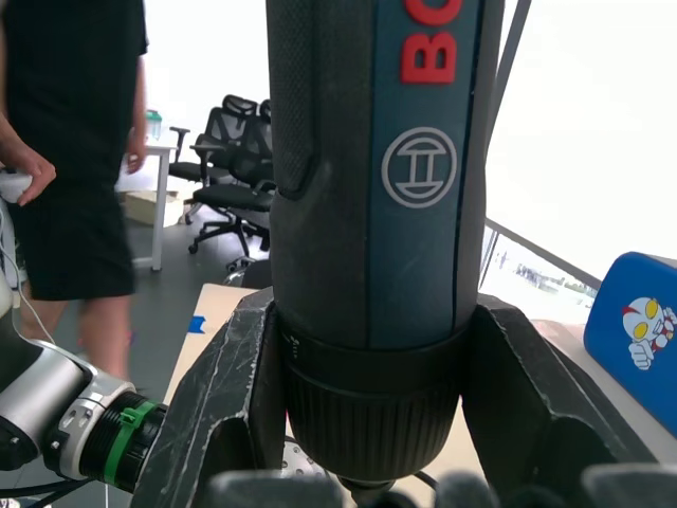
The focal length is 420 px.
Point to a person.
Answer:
[74, 147]

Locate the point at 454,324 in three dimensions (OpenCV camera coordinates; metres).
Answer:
(0.019, 0.013, 0.072)

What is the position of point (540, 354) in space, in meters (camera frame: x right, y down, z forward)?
(0.031, 0.016, 0.065)

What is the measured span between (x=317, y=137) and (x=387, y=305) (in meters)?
0.028

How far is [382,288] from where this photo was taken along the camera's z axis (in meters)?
0.065

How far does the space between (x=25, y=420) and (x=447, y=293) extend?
295mm

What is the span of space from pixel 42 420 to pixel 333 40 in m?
0.303

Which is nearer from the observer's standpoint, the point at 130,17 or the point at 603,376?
the point at 603,376

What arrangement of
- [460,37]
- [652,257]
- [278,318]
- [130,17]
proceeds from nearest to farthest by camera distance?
1. [460,37]
2. [278,318]
3. [652,257]
4. [130,17]

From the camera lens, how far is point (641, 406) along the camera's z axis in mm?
567

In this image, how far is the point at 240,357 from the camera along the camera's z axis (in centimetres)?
6.5

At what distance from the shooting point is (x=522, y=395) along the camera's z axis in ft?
0.204

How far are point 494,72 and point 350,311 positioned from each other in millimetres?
43

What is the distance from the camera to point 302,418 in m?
0.082

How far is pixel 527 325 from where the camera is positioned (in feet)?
0.235

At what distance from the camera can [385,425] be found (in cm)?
7.6

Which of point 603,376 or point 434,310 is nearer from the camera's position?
point 434,310

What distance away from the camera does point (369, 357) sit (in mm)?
69
